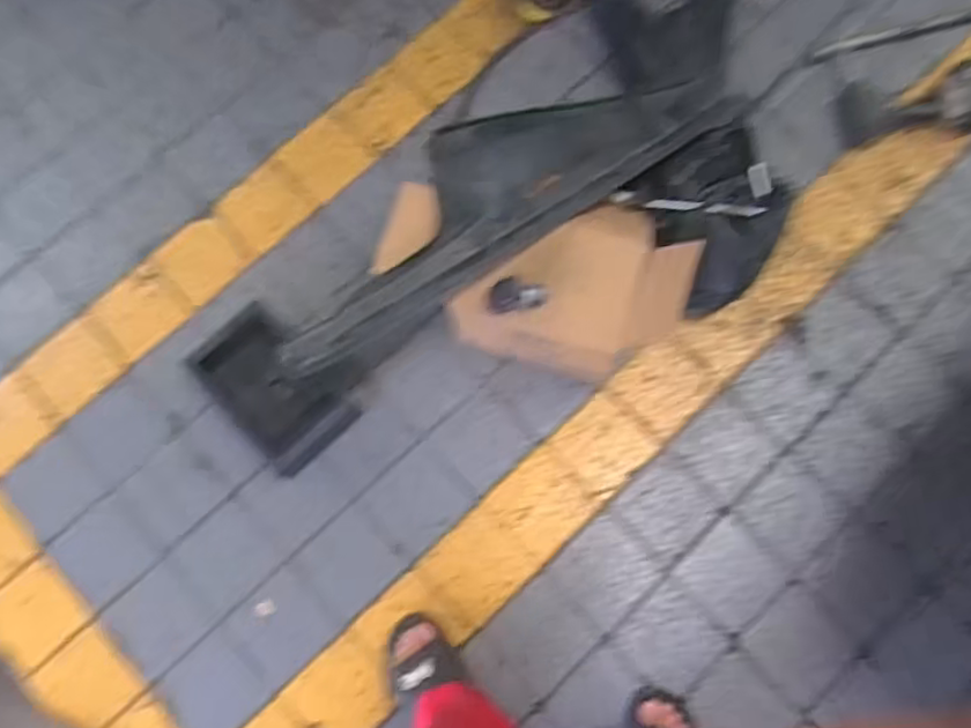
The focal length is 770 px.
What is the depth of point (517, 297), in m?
1.16
